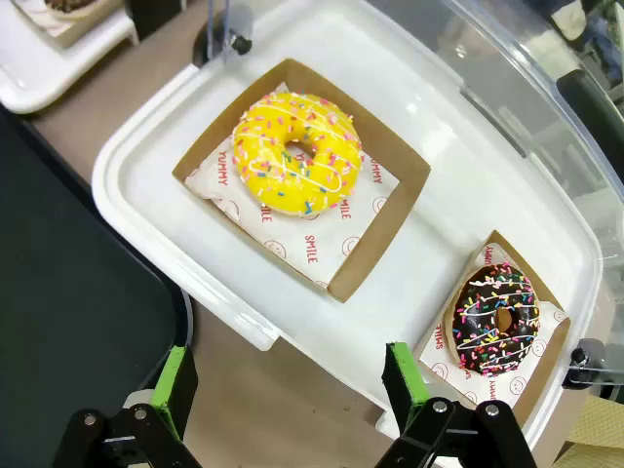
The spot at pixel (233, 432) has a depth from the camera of twenty-three centimetres.
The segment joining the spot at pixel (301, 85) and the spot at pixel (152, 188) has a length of fourteen centimetres.
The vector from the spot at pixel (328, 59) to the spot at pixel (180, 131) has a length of fourteen centimetres.
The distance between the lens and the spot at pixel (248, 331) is twenty-one centimetres.
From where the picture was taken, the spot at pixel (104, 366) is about twenty-four centimetres away.
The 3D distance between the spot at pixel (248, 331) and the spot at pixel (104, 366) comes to thirteen centimetres.
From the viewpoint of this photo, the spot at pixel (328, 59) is twenty-eight centimetres away.
